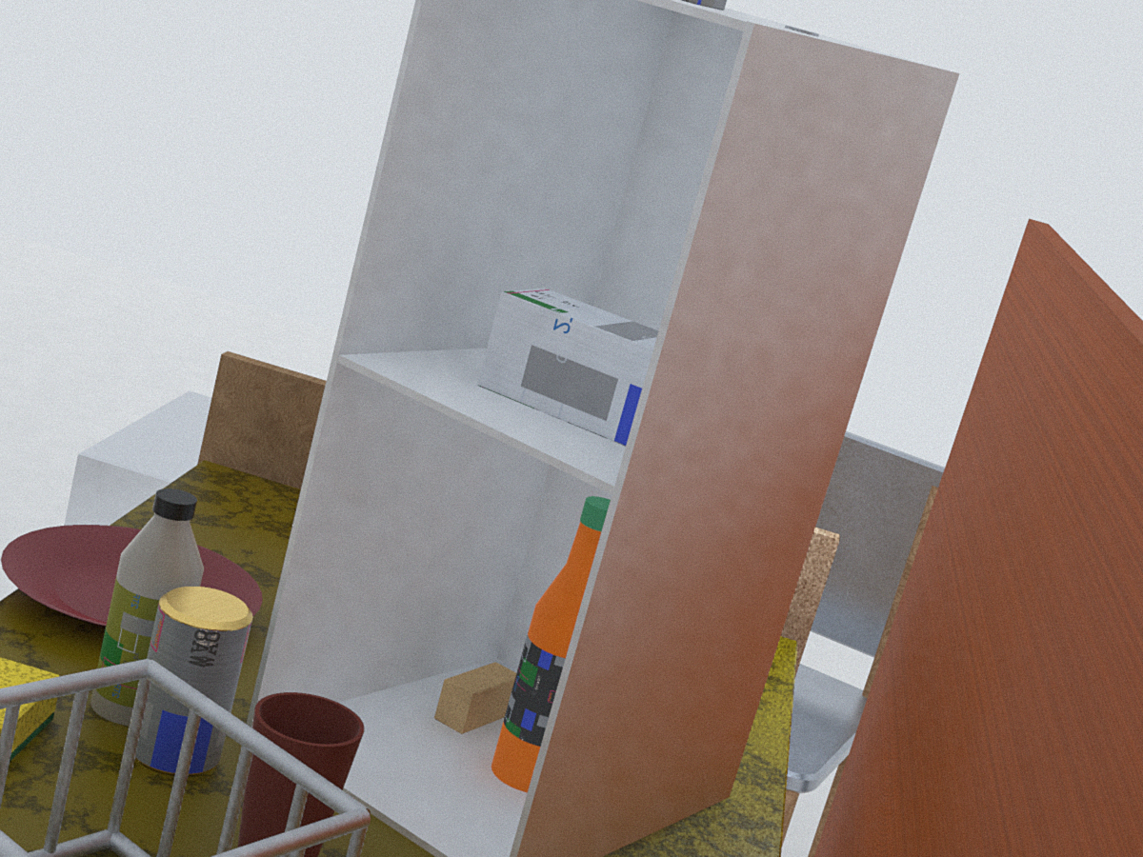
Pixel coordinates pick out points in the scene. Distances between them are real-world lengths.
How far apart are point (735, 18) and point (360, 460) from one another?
457 millimetres

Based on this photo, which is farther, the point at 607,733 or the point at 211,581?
the point at 211,581

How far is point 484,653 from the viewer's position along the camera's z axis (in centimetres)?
155.5

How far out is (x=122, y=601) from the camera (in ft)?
4.18

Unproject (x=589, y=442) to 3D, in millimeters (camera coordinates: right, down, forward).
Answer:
(12, 9, 1204)

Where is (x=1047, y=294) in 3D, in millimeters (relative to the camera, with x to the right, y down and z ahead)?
(398, -112, 1465)

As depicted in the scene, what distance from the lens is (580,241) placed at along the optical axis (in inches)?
56.64

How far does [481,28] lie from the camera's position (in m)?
1.24

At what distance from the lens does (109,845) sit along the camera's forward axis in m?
1.12

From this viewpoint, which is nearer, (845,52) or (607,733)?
(845,52)

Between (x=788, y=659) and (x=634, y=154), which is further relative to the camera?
(x=788, y=659)

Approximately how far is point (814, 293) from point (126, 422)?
357.3 centimetres

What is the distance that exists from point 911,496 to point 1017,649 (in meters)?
1.58

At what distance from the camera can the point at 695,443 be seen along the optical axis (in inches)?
46.17

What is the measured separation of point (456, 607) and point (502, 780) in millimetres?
190

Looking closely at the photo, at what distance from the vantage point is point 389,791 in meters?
1.29

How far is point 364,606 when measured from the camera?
1387 mm

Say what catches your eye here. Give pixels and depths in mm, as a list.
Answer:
- can [201, 658]: 1213 mm
